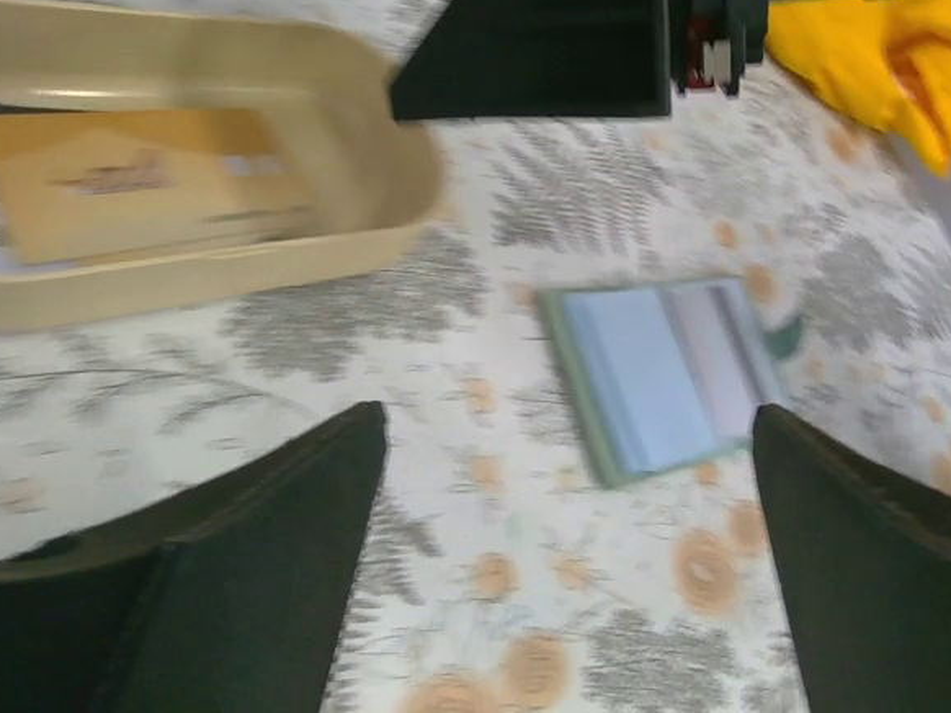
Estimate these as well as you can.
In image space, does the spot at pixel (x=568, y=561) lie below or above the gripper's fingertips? below
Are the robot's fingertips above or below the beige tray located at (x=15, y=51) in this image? below
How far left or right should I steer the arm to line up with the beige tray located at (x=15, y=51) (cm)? left: 19.0 cm
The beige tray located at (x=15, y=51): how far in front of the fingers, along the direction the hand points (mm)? 141 mm
